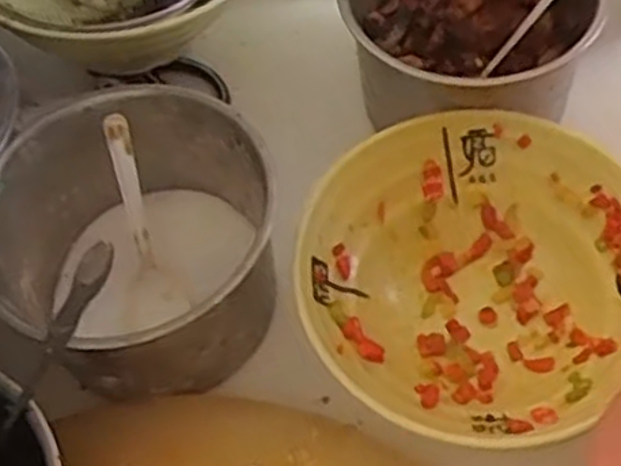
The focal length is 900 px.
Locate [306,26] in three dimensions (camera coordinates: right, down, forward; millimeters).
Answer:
(-3, -158, 679)

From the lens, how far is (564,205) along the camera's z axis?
0.505m

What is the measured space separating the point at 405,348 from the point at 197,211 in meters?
0.155

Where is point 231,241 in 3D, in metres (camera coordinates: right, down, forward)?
(-0.048, 0.005, 0.548)

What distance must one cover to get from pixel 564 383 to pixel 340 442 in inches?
4.65

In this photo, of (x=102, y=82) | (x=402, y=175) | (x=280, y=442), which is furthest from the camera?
(x=102, y=82)

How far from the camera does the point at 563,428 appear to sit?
0.411 meters

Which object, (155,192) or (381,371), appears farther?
(155,192)

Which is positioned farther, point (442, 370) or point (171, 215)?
point (171, 215)

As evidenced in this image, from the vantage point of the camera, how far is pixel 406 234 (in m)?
0.521

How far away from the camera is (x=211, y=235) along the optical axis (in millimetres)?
548

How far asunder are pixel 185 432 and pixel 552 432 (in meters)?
0.184

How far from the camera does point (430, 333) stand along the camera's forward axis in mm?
499

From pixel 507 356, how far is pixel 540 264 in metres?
0.059

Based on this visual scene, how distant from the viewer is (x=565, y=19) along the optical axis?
0.548m

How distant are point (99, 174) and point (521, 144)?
249mm

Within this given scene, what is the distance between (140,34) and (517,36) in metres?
0.229

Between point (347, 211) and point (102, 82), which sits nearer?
point (347, 211)

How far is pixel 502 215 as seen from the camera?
523 mm

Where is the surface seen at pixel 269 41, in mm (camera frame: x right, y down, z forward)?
(-31, -145, 673)

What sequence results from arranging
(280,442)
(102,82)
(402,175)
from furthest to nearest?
(102,82) → (402,175) → (280,442)

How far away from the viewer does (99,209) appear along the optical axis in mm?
553

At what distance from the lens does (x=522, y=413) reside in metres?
0.445
